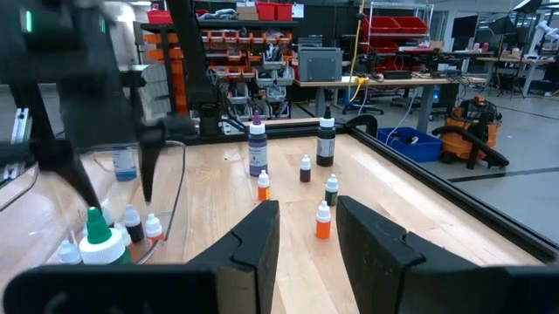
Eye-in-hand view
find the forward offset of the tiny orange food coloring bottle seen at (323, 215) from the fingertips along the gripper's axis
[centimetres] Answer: around 20.9 centimetres
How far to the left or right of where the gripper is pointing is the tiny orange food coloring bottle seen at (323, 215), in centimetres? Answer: right 4.2 centimetres
